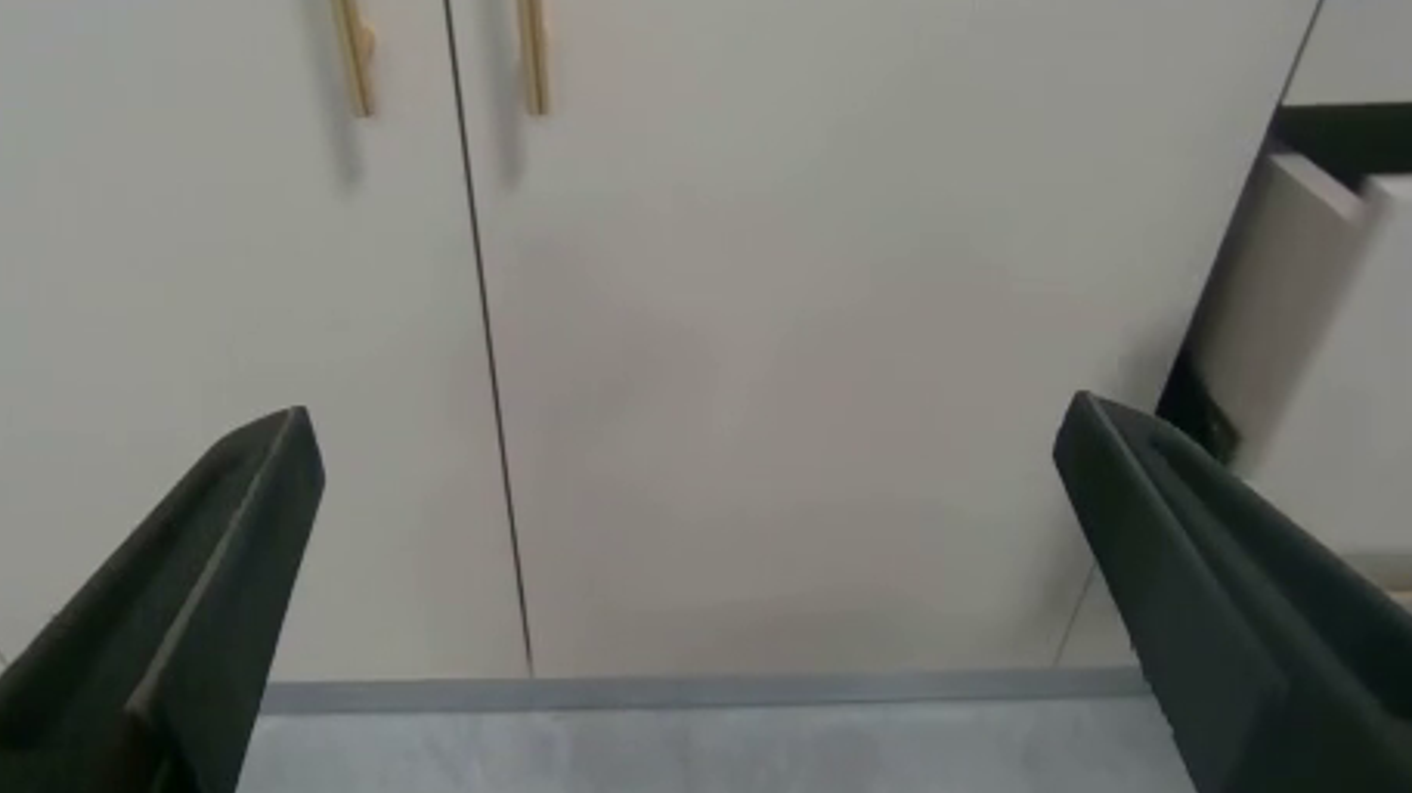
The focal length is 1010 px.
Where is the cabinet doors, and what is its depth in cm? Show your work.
Pixel: (809, 280)
Endpoints: (496, 292), (1196, 292)
Apparent size = 1196 - 496 = 700 px
Physical size ≈ 38.8 cm
Distance from the camera = focal length * physical size / apparent size = 1010 * 38.8 / 700 = 56.0 cm
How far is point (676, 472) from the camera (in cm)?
63.3
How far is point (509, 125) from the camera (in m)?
0.487
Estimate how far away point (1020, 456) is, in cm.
63.3
